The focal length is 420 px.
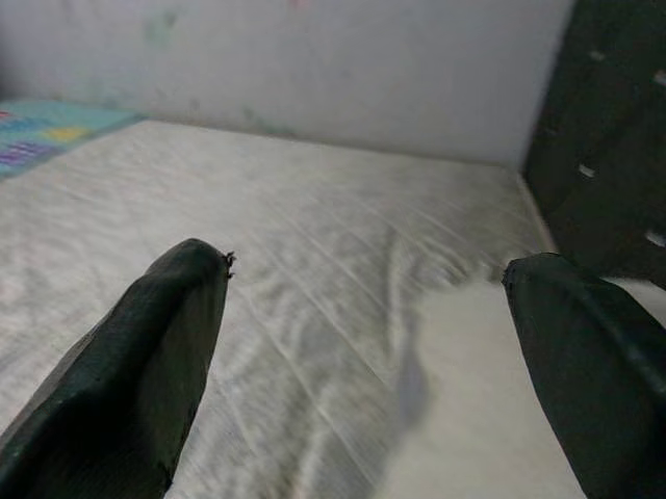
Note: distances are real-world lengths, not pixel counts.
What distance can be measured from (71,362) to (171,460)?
0.091ft

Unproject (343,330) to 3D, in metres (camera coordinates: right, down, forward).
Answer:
(0.016, 0.125, 0.630)

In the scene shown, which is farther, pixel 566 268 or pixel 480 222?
pixel 480 222

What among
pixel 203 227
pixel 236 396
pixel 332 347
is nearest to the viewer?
pixel 236 396

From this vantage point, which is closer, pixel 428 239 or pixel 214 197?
pixel 428 239

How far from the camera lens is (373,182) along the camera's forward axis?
1.068 metres

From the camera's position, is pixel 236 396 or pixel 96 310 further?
pixel 96 310

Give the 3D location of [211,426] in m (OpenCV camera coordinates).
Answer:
(-0.138, 0.207, 0.484)

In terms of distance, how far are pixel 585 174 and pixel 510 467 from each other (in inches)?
25.32

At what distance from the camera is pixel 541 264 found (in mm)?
92

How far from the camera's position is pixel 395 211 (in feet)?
3.105

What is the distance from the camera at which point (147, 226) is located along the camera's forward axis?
839mm

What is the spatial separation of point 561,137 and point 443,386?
742 millimetres

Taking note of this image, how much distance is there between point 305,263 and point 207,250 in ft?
2.198

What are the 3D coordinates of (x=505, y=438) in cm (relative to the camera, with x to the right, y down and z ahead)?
(13.1, 14.6, 32.2)

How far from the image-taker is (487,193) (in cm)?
103.6

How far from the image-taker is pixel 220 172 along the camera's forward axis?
1.077 m

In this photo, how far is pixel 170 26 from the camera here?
1.260 m

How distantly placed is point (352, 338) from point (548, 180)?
2.060 feet

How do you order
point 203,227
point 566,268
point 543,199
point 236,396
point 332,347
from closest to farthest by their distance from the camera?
point 566,268 → point 236,396 → point 332,347 → point 203,227 → point 543,199

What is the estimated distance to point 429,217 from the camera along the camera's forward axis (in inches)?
36.47

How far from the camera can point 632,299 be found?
72mm

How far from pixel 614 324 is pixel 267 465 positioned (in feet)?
1.503
